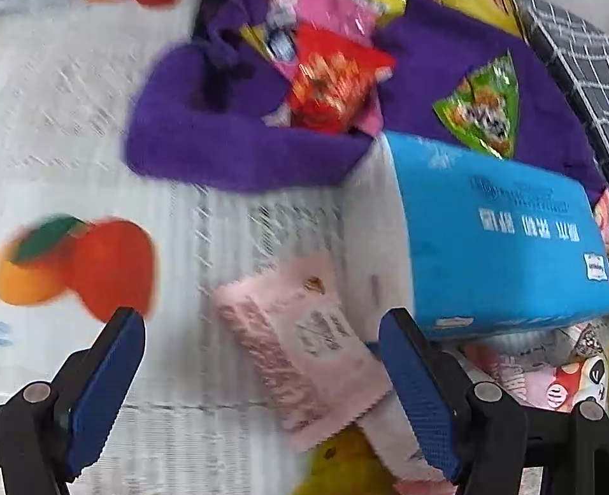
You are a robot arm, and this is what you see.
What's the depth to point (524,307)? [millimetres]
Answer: roughly 150 millimeters
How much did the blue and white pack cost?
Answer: I can't tell its price from the photo.
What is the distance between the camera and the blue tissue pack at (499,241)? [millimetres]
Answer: roughly 155 millimeters
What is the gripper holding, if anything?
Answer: Nothing, it's open
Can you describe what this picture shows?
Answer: A gripper's two fingers are over a fruit-print cloth scattered with small snack packets, with a blue and white pack and a purple cloth nearby.
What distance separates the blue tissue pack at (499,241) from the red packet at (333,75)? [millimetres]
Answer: roughly 119 millimeters
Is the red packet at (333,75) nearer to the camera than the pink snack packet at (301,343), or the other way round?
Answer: the pink snack packet
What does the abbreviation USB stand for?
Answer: Universal Serial Bus
